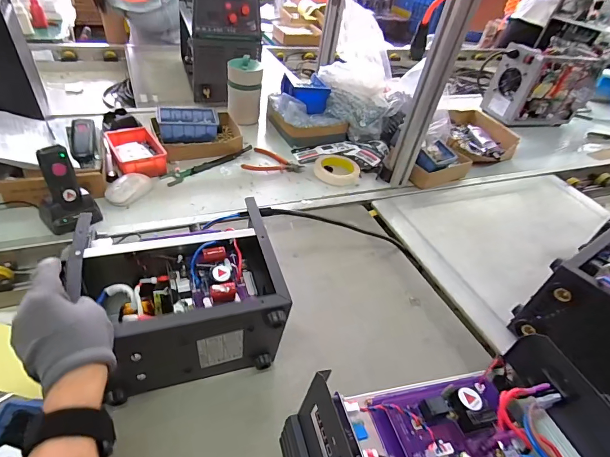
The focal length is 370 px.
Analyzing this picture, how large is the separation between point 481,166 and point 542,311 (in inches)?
21.86

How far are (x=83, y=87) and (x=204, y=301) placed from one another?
4.045 feet

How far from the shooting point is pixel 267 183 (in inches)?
32.09

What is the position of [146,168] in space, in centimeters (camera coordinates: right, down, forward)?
(-33.6, -12.7, 75.1)

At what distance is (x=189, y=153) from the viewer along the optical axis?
2.804 feet

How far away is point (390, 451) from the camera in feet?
1.06

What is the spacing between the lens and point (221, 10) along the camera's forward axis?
3.230ft

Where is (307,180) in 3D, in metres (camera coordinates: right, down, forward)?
(0.003, -0.111, 0.850)

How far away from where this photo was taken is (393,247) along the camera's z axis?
0.73 metres

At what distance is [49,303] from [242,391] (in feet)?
0.85

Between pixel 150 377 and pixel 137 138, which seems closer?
pixel 150 377

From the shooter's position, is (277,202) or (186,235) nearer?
(186,235)

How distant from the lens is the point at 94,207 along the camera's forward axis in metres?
0.64

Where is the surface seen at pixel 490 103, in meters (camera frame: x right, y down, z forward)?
(0.659, -0.448, 1.376)

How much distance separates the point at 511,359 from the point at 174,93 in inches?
46.63

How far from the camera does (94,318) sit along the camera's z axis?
318mm

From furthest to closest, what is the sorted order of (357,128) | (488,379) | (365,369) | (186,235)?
(357,128) → (365,369) → (186,235) → (488,379)

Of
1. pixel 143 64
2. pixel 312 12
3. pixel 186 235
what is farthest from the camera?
pixel 312 12

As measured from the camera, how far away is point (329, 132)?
1.01 m

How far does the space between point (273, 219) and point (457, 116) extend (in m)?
0.87

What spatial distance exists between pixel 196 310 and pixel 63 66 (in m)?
1.42

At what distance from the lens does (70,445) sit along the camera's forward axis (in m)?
0.25
